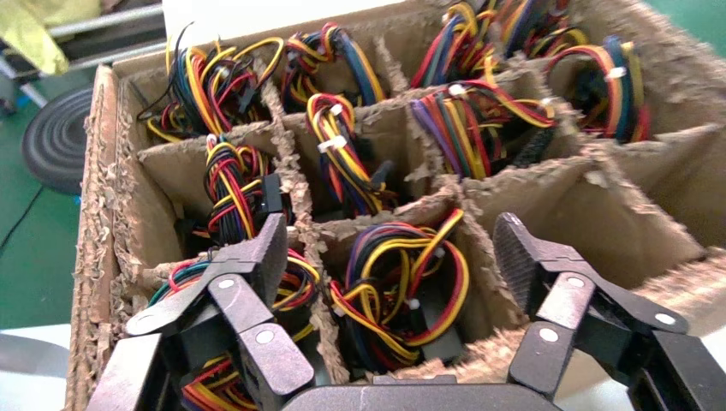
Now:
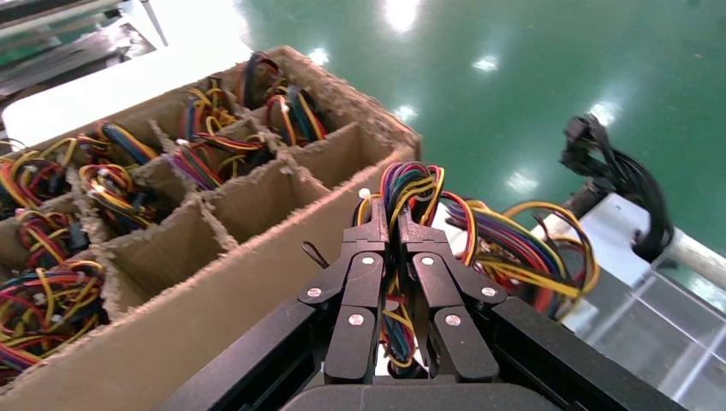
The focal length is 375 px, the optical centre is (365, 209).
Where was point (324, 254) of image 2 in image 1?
hidden
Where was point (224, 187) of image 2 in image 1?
[498, 181]
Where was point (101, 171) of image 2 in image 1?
[334, 108]
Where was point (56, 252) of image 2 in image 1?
[246, 216]
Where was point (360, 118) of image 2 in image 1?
[724, 120]
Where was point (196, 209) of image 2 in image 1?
[449, 205]
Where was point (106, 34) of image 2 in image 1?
out of view
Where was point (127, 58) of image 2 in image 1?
out of view
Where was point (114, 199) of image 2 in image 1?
[353, 163]
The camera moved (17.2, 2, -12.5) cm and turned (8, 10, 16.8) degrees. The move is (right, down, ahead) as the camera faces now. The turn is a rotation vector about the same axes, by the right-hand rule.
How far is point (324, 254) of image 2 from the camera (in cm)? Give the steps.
Match in image 1: hidden, so can't triangulate
Depth by eye ≈ 34.1 cm
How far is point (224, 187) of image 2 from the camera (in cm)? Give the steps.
Match in image 1: (498, 181)
Lens distortion: small
Corrected for the turn = (498, 181) rotated by (-8, -10, -16.8) degrees = (423, 207)
Parallax in x = 423 − 224 = 199 px
Pixels from centre = 423 − 365 = 58 px
Depth = (focal length × move right − pixels from centre × move ahead) / parallax = (375 × 17.2 − 58 × (-12.5)) / 199 = (6450 − (-725)) / 199 = 7175 / 199 = 36.1 cm
